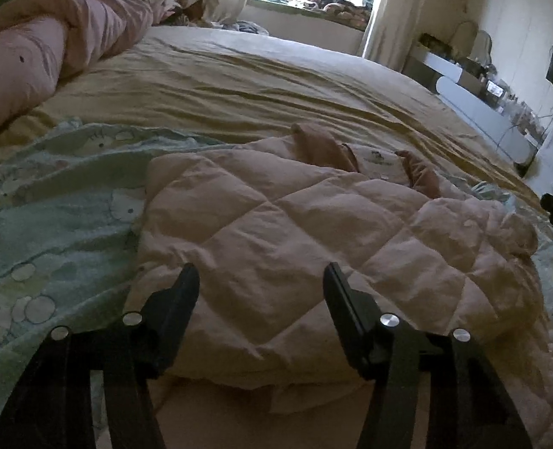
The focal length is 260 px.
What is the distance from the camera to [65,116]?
1.076 ft

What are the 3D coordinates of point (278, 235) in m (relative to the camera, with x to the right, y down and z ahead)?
(0.001, 0.007, 0.171)

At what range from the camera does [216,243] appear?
16.4cm

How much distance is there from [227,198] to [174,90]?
399mm

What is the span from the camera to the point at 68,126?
308 millimetres

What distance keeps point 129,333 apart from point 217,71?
2.206ft

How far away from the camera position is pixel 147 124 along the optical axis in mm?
347

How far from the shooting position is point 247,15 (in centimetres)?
185.1

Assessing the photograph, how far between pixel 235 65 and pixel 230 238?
2.179 feet

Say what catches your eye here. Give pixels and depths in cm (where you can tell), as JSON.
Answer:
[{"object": "rolled pink duvet", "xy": [5, 75]}, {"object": "pale green cartoon-print sheet", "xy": [26, 232]}, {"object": "pink quilted jacket", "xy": [281, 232], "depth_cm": 17.2}]

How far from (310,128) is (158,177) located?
0.197m

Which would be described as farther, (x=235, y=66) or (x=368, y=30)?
(x=368, y=30)

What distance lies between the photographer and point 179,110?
388mm

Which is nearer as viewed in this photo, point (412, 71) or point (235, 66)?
point (235, 66)

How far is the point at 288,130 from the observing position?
1.355 ft

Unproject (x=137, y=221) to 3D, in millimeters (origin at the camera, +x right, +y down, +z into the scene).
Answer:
(-140, -1, 239)

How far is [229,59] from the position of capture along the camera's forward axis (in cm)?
67.5

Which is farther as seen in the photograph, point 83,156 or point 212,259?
point 83,156
